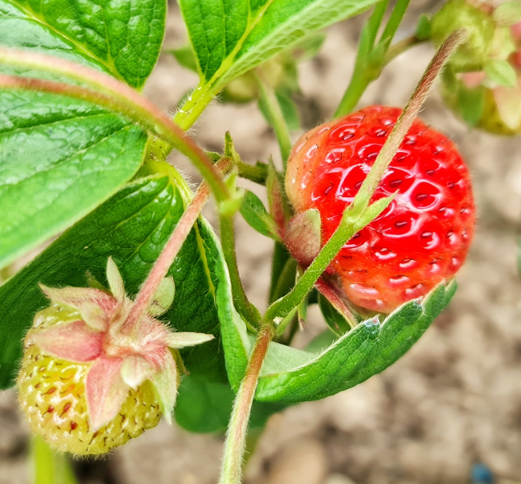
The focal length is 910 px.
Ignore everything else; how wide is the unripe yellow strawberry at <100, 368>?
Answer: about 0.024 meters
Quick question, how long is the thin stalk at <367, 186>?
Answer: about 0.048 meters
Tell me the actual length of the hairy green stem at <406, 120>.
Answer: about 0.029 meters
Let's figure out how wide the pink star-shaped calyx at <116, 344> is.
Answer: about 0.023 meters
